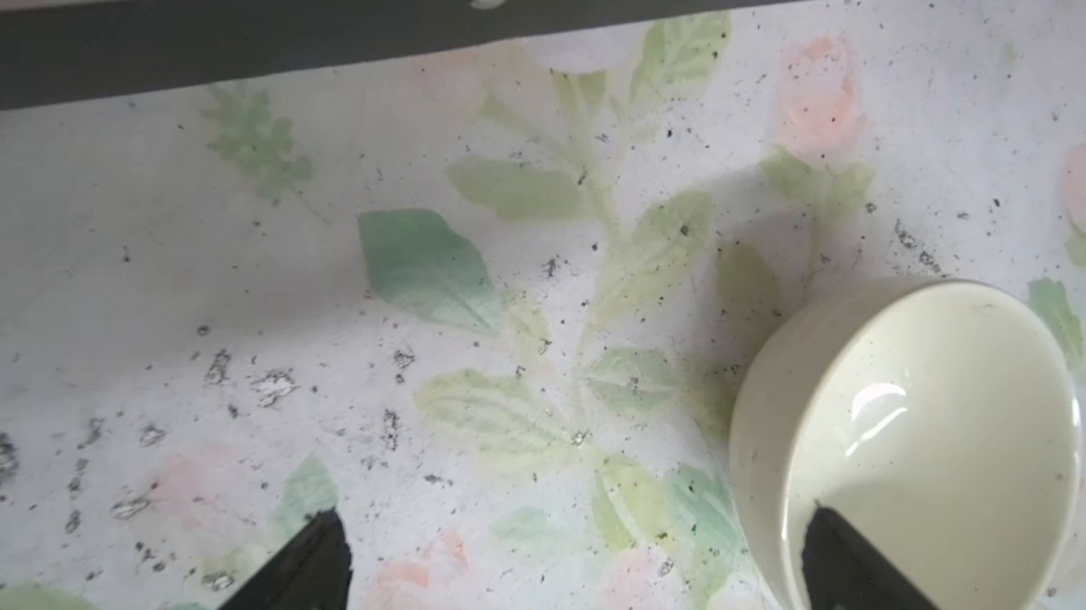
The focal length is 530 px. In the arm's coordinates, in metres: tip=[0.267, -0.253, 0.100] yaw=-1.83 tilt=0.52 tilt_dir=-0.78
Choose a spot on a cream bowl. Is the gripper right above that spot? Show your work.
Cream bowl: pixel (929, 433)
Spot straight below the gripper: (503, 401)
Offset right in the picture: about 0.155 m
Offset up in the picture: about -0.018 m
Picture right, in the arm's axes = (cos(yaw), sin(yaw)) = (cos(-1.83), sin(-1.83)) = (-0.256, -0.967)
Picture up, in the arm's axes = (-sin(yaw), cos(yaw)) = (0.967, -0.256)
Move = offset right * picture right + offset up * picture up = 0.155 * (-0.256, -0.967) + (-0.018) * (0.967, -0.256) = (-0.057, -0.145) m
New position = tip + move = (0.267, -0.253) + (-0.057, -0.145) = (0.210, -0.398) m
Distance to move = sqrt((-0.057)^2 + (-0.145)^2) = 0.156 m
Lined up (within 0.02 m)? 0.156 >= 0.02, so no
